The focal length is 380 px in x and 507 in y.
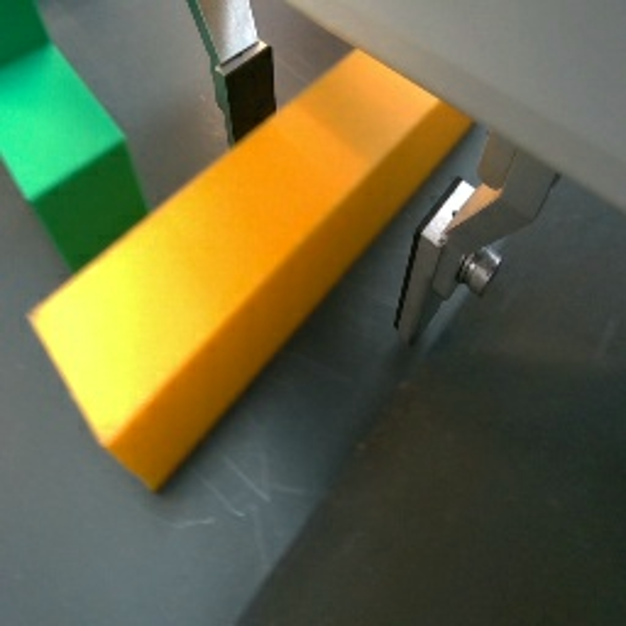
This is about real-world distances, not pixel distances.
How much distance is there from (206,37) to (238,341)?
8.4 cm

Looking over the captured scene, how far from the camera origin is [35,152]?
0.111 meters

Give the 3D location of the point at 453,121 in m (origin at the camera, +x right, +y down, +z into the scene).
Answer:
(0.064, -0.062, 0.164)

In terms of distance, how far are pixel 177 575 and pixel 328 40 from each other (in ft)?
0.696

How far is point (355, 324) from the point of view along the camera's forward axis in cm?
14.3

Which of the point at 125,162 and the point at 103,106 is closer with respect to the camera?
the point at 125,162

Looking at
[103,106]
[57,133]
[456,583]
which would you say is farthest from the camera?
[103,106]

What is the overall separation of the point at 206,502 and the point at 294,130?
3.76 inches

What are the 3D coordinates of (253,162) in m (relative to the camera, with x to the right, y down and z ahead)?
(-0.017, -0.037, 0.124)

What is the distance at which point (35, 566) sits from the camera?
10.8 centimetres

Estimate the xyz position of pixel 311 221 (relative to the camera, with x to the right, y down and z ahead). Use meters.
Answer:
(0.002, -0.021, 0.115)

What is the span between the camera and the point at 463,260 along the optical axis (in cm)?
10.1

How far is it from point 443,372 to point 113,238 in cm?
11.4

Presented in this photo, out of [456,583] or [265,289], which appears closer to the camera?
[456,583]

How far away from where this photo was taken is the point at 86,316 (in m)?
0.099

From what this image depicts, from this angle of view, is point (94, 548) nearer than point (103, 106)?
Yes

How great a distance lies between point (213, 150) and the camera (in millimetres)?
178

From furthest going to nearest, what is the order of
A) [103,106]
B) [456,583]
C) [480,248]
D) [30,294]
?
[103,106] > [30,294] > [480,248] > [456,583]

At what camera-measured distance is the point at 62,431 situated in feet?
0.404

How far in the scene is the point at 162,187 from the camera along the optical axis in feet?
0.551

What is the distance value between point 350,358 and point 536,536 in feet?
0.248

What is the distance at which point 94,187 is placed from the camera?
116 millimetres

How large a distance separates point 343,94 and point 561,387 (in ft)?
0.331
